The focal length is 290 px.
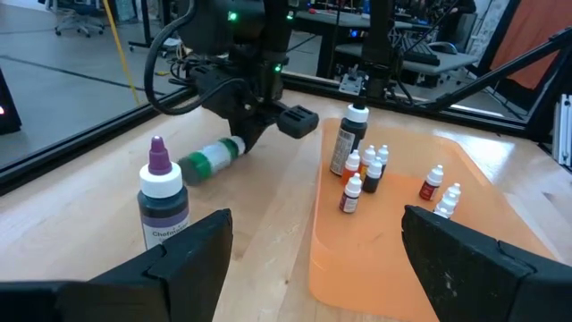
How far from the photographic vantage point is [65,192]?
30.7 cm

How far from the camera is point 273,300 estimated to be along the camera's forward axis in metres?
0.235

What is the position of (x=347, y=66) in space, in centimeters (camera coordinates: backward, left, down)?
(-101.8, -20.8, -34.3)

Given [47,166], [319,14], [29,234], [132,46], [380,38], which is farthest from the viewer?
[132,46]

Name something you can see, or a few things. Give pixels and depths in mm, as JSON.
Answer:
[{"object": "white cap", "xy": [357, 114], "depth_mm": 359}, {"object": "green food coloring bottle", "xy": [210, 158], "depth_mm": 341}]

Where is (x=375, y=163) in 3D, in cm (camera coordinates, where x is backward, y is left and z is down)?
(-36.1, -10.9, -0.1)

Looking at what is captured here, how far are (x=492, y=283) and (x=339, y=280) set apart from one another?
16.5 centimetres

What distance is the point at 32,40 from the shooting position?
12.197 ft

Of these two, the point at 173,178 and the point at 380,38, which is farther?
the point at 380,38

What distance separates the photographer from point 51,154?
1.106 feet

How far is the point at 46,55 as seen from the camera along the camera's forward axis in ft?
10.815

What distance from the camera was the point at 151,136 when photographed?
0.434 meters

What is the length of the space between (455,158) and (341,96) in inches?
13.96

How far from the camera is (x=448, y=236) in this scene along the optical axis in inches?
3.07

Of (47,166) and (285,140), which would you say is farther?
(285,140)

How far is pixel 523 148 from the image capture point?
0.583m

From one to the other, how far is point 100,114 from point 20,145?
1.940 ft

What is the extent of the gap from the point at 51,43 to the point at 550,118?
504.3cm
